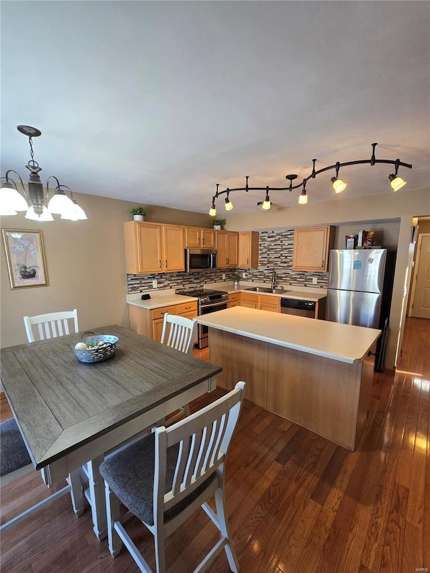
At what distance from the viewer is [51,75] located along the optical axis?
1042mm

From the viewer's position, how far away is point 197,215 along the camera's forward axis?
4.63 meters

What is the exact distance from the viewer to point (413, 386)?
2.86 m

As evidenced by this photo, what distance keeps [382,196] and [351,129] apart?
2.02 meters

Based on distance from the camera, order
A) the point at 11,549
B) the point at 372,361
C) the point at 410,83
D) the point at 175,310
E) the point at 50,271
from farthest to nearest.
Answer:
the point at 175,310
the point at 50,271
the point at 372,361
the point at 11,549
the point at 410,83

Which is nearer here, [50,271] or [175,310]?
[50,271]

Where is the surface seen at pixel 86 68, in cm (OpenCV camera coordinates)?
(-54, -92, 100)

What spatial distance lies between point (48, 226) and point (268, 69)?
2879 millimetres

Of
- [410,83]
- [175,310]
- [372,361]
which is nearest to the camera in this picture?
[410,83]

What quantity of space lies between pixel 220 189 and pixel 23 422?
8.80 ft

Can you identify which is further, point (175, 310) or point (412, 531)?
point (175, 310)

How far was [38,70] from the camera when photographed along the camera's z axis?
102cm

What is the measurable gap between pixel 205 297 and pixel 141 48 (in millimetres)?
3256

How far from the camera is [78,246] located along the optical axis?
311 cm

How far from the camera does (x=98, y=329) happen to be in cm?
239

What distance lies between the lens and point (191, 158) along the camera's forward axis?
76.9 inches

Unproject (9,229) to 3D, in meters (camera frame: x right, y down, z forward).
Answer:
(-2.23, -0.62, 2.58)

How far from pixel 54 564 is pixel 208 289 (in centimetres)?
394

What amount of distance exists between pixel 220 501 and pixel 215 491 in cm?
6

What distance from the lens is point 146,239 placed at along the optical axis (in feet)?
11.5

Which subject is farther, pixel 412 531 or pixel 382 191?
pixel 382 191

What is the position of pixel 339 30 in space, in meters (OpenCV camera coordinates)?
(0.44, -0.89, 0.83)

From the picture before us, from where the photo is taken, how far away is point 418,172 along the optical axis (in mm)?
2254
